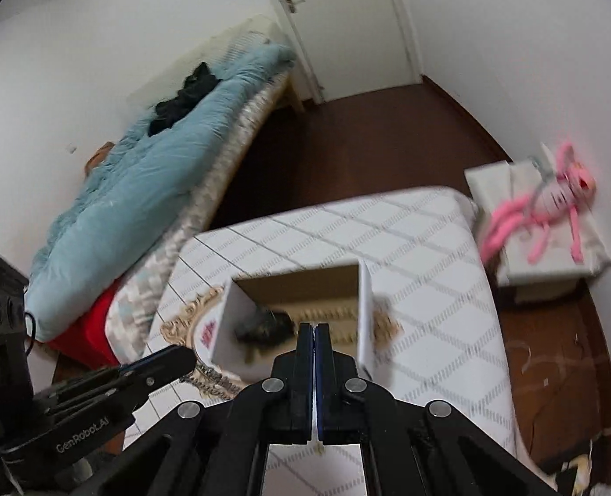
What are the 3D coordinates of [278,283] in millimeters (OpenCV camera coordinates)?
(-35, 45, 346)

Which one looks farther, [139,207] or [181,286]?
[139,207]

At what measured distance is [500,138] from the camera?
0.90 metres

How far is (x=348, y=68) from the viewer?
1809mm

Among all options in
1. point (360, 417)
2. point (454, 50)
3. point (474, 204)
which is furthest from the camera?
point (454, 50)

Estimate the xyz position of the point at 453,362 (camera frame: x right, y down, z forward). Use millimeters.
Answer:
(163, 125, 247)

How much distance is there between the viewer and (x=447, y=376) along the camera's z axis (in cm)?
24.0

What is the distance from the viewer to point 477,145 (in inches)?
43.98

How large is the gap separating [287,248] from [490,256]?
508mm

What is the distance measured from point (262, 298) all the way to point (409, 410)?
0.33 meters

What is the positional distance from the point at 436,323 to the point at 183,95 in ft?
5.36

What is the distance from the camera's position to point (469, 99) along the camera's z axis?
3.617ft

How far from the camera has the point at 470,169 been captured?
1035mm

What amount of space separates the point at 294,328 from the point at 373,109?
5.925 ft

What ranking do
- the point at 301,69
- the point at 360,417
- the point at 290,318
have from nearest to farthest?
the point at 360,417 → the point at 290,318 → the point at 301,69

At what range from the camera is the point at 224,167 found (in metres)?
0.84

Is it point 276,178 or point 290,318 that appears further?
point 276,178

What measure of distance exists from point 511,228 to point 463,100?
3.601ft

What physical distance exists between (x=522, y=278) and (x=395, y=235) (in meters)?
0.40

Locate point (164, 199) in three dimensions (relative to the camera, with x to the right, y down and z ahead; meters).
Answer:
(-0.349, -0.122, 0.598)

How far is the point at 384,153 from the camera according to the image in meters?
1.31

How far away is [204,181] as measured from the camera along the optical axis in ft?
2.49

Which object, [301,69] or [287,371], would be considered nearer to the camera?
[287,371]
